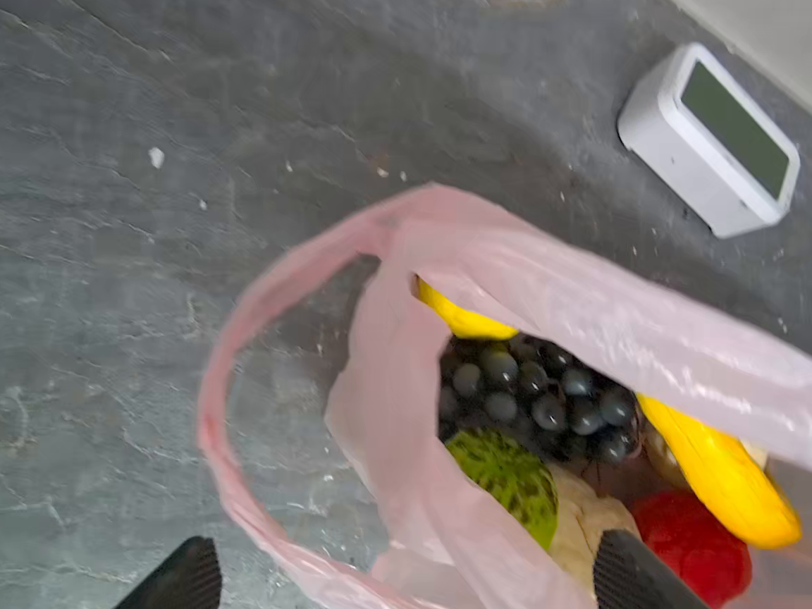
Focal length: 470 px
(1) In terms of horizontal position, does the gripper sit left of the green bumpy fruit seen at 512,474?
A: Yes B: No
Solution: A
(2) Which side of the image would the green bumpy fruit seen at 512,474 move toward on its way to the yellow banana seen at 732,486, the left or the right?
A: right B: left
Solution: A
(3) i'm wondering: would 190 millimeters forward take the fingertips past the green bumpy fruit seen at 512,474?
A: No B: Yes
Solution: B
